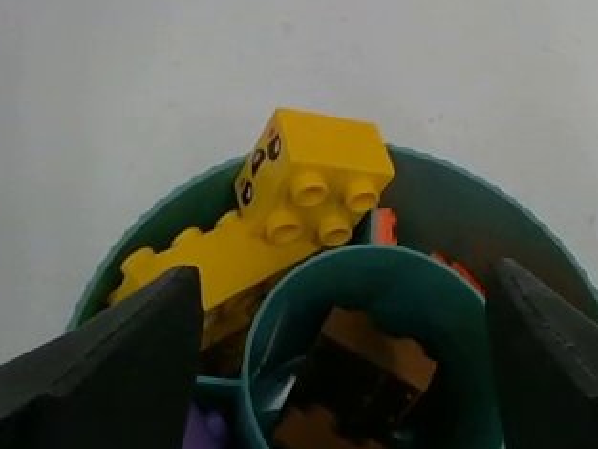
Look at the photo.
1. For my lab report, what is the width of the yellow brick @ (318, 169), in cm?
3.5 cm
